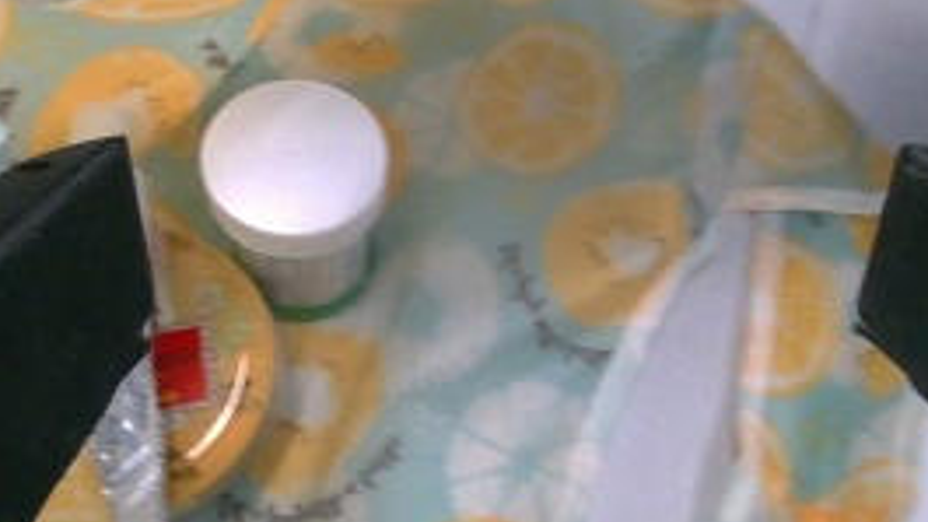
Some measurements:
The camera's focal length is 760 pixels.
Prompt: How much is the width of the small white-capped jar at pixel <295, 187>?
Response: 3.9 cm

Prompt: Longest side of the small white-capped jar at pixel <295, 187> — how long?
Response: 6.0 cm

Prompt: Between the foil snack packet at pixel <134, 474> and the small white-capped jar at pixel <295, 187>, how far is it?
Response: 6.9 cm

